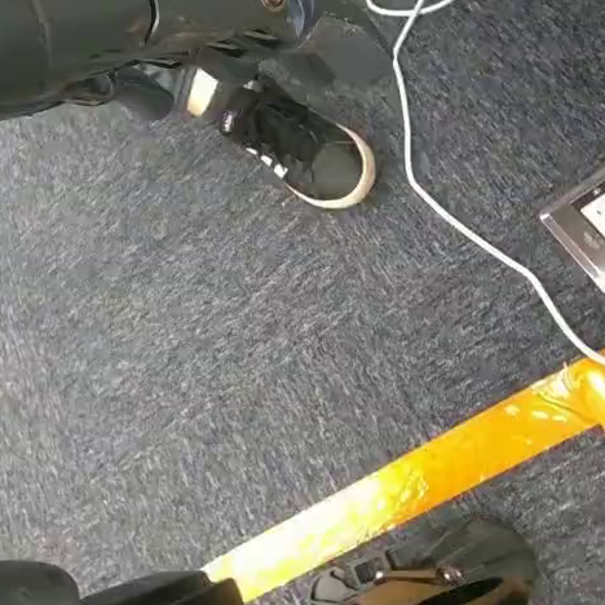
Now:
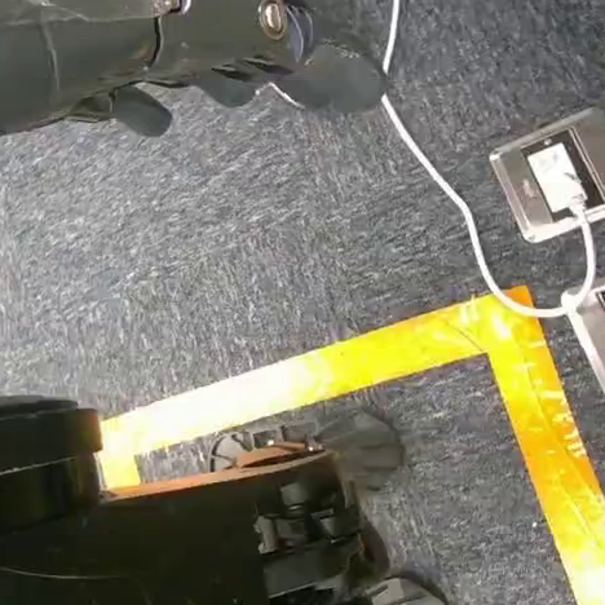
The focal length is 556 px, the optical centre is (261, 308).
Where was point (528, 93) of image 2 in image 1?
[560, 149]
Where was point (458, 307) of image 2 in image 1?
[551, 379]
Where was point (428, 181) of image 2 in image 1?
[481, 254]
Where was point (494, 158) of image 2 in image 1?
[545, 217]
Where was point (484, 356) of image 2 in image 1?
[597, 428]
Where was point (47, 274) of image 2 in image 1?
[96, 426]
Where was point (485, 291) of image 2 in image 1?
[577, 356]
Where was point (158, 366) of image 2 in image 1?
[230, 506]
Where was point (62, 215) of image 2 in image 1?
[105, 361]
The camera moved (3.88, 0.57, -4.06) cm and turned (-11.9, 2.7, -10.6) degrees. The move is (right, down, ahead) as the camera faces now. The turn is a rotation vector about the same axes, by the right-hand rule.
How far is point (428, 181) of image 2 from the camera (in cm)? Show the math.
In image 1: (481, 254)
Lens distortion: small
With the camera's turn undone = (481, 254) rotated by (11.9, -2.7, 10.6) degrees = (475, 177)
Disparity in x = 475 - 428 = 47 px
Pixels from centre = 475 - 261 = 214 px
Depth = (focal length · move right - pixels from centre · move ahead) / disparity = (556 · 3.88 - 214 · (-4.06)) / 47 = (2157.28 - (-868.84)) / 47 = 3026.12 / 47 = 64.4 cm
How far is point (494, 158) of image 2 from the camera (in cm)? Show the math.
In image 1: (545, 217)
Lens distortion: small
With the camera's turn undone = (545, 217) rotated by (11.9, -2.7, 10.6) degrees = (548, 151)
Disparity in x = 548 - 494 = 54 px
Pixels from centre = 548 - 261 = 287 px
Depth = (focal length · move right - pixels from centre · move ahead) / disparity = (556 · 3.88 - 287 · (-4.06)) / 54 = (2157.28 - (-1165.22)) / 54 = 3322.5 / 54 = 61.5 cm
